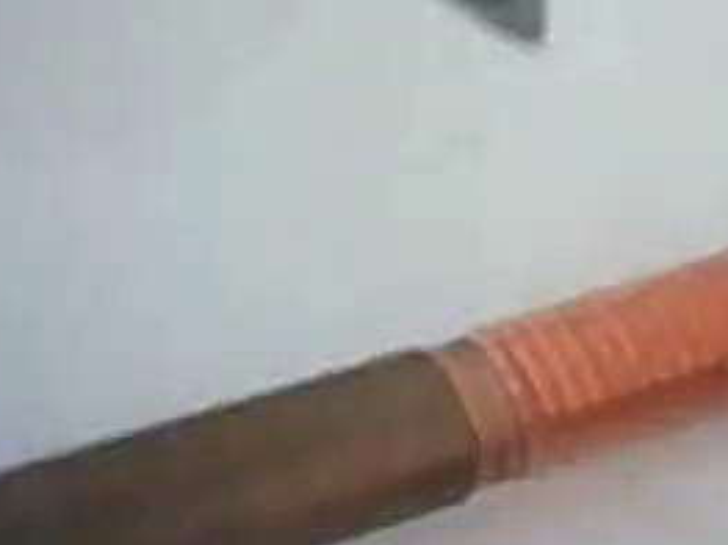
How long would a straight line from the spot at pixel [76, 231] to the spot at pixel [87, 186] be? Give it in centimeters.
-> 0.7 centimeters
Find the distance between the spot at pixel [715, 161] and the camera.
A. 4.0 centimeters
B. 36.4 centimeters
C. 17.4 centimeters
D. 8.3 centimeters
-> C.
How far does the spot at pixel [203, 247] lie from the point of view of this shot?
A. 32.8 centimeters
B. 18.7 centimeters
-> B.
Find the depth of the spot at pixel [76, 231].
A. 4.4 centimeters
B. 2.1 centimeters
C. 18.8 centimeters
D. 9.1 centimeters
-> C.
